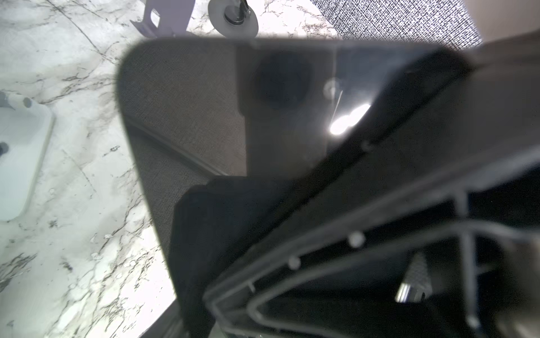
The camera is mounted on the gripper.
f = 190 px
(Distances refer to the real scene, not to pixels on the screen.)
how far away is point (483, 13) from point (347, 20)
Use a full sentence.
Taking depth into account, point (347, 20) and point (483, 13) are 24 centimetres apart.

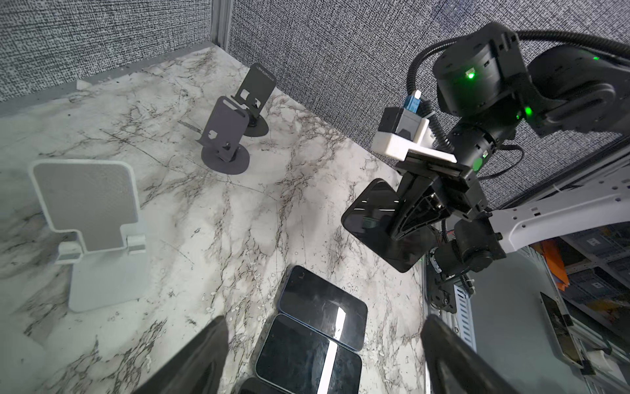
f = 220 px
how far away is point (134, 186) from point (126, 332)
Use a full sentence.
Taking depth into account, point (126, 332) and point (134, 186) are 15 centimetres apart.

